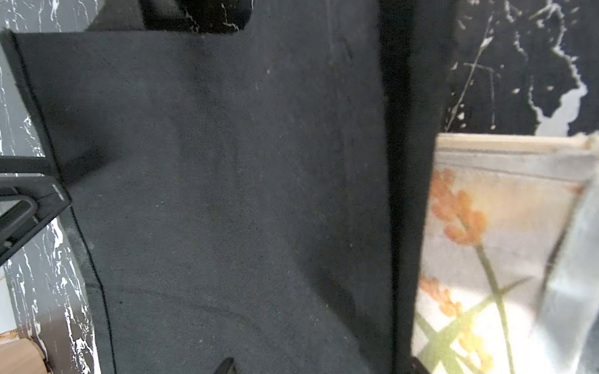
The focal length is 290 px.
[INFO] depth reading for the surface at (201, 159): 15 cm.
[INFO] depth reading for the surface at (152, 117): 16 cm.
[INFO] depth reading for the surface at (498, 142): 12 cm.
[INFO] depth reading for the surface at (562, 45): 11 cm.
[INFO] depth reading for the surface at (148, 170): 17 cm.
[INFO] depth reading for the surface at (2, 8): 37 cm.
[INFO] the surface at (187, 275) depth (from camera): 19 cm.
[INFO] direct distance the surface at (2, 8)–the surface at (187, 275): 40 cm.
